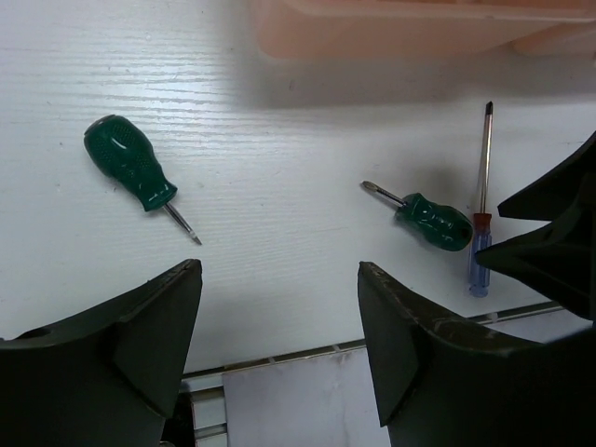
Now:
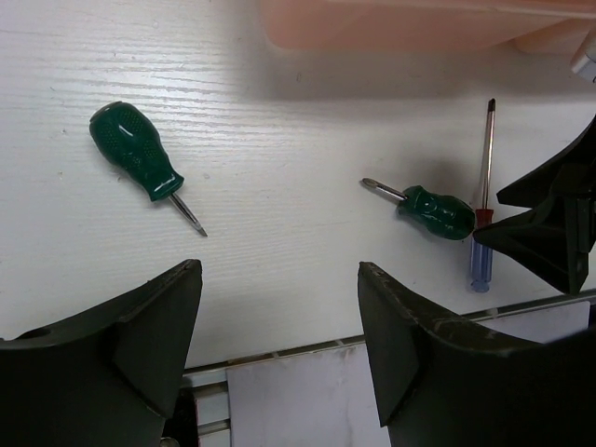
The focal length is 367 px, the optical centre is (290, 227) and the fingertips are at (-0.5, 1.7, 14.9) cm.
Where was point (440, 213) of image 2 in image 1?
[437, 222]
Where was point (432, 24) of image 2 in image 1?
[421, 32]
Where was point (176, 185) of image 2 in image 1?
[169, 195]
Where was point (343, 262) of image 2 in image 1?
[339, 267]
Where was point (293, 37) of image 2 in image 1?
[285, 47]
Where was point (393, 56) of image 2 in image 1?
[387, 61]
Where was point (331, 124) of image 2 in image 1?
[325, 131]
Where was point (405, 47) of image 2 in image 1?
[399, 52]
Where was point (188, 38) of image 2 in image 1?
[181, 50]
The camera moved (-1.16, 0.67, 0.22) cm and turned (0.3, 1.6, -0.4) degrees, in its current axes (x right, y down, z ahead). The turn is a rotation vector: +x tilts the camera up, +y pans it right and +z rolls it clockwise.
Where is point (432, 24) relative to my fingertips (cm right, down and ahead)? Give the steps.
Same point in image 1: (421, 32)
Lens distortion: small
With the camera's turn undone = (421, 32) rotated by (-0.3, -1.6, 0.4) degrees = (411, 37)
Disparity in x = 411 − 432 = -21 px
Pixels from centre = 411 − 290 = 121 px
Depth = (focal length × move right − pixels from centre × move ahead) ÷ disparity = (367 × (-1.16) − 121 × 0.22) ÷ (-21) = (-425.72 − 26.62) ÷ (-21) = -452.34 ÷ (-21) = 21.5 cm
Right of the camera ≈ 8.5 cm
Down from the camera ≈ -12.0 cm
From the fingertips = (right, down, depth) − fingertips = (8.5, -12.0, 21.5) − (-0.5, 1.7, 14.9) = (9.0, -13.7, 6.6) cm
Between the fingers? no
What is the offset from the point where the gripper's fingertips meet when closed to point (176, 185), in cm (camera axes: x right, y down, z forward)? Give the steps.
Same point in image 1: (169, 195)
Lens distortion: small
With the camera's turn undone = (169, 195) rotated by (-0.3, -1.6, 0.4) degrees = (158, 196)
Disparity in x = 158 − 176 = -18 px
Pixels from centre = 158 − 290 = -132 px
Depth = (focal length × move right − pixels from centre × move ahead) ÷ disparity = (367 × (-1.16) − (-132) × 0.22) ÷ (-18) = (-425.72 − (-29.04)) ÷ (-18) = -396.68 ÷ (-18) = 22.0 cm
Right of the camera = (x − centre x) × depth ÷ focal length = (176 − 290) × 22.0 ÷ 367 = -6.8 cm
Down from the camera = (y − centre y) × depth ÷ focal length = (185 − 227) × 22.0 ÷ 367 = -2.5 cm
From the fingertips = (right, down, depth) − fingertips = (-6.8, -2.5, 22.0) − (-0.5, 1.7, 14.9) = (-6.3, -4.2, 7.1) cm
Between the fingers? no
